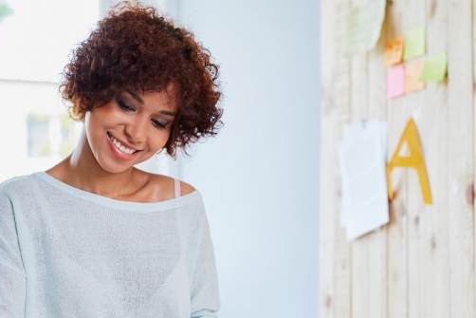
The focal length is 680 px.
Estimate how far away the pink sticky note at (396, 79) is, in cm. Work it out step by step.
Opposite edges: (395, 65), (395, 97)
Actual size ≈ 8.7 cm
Apparent size = 97 − 65 = 32 px
Depth = focal length × actual size / apparent size = 680 × 8.7 / 32 = 184.9 cm
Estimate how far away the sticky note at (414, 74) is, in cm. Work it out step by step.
Opposite edges: (414, 61), (414, 91)
Actual size ≈ 8.0 cm
Apparent size = 91 − 61 = 30 px
Depth = focal length × actual size / apparent size = 680 × 8.0 / 30 = 181.3 cm
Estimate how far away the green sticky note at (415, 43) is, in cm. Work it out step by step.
Opposite edges: (414, 28), (414, 58)
Actual size ≈ 7.9 cm
Apparent size = 58 − 28 = 30 px
Depth = focal length × actual size / apparent size = 680 × 7.9 / 30 = 179.1 cm
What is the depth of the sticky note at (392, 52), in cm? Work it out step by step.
Opposite edges: (395, 36), (392, 65)
Actual size ≈ 8.1 cm
Apparent size = √((395 − 392)² + (65 − 36)²) = 29 px
Depth = focal length × actual size / apparent size = 680 × 8.1 / 29 = 189.9 cm
